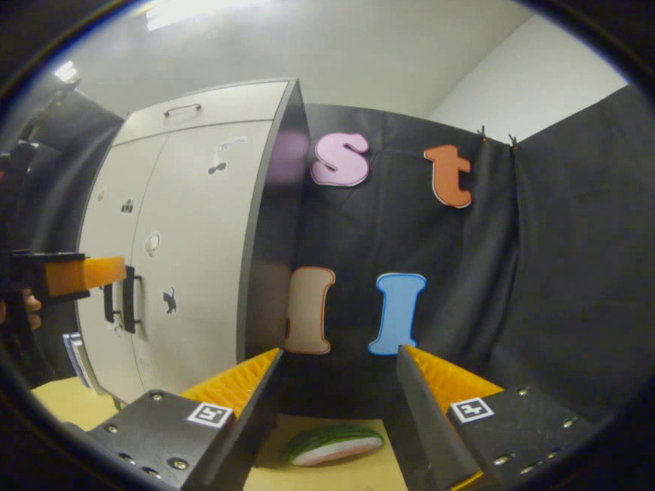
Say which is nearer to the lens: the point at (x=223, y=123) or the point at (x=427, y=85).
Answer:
The point at (x=223, y=123)
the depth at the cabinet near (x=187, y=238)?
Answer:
372 mm
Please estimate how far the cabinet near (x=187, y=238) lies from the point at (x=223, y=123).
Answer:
270 mm
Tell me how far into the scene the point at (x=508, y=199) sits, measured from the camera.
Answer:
686 mm
